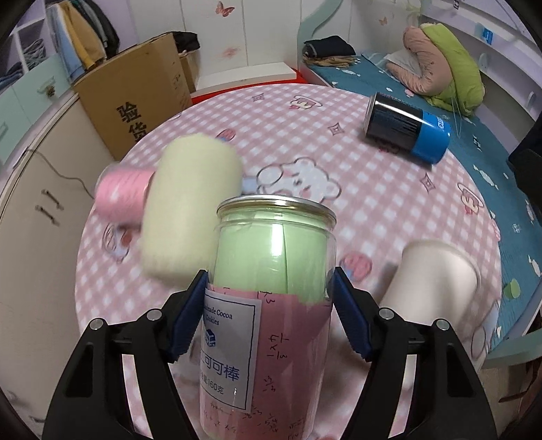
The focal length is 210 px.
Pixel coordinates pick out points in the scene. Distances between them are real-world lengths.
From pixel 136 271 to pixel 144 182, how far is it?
88mm

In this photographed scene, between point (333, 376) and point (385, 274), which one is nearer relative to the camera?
point (333, 376)

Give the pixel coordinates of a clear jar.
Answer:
(269, 296)

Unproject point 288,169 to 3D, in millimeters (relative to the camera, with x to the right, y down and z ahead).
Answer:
(19, -56, 231)

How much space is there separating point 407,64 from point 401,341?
1.605m

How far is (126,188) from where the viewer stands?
0.162 meters

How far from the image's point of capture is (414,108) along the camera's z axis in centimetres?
19.2

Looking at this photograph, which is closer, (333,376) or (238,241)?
(238,241)

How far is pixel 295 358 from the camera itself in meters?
0.073

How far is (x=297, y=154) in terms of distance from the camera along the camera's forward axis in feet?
0.798

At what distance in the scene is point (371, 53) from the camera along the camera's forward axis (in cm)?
118.1

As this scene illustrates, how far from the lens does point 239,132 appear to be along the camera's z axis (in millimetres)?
275

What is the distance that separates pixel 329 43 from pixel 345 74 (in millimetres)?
273

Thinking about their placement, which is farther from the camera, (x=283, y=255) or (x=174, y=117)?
(x=174, y=117)

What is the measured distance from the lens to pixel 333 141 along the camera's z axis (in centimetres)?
25.4

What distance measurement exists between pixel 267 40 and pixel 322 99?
4.325 feet

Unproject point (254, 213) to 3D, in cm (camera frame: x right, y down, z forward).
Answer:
(-0.7, -0.3, 9.4)

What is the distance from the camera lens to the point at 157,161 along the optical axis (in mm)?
260
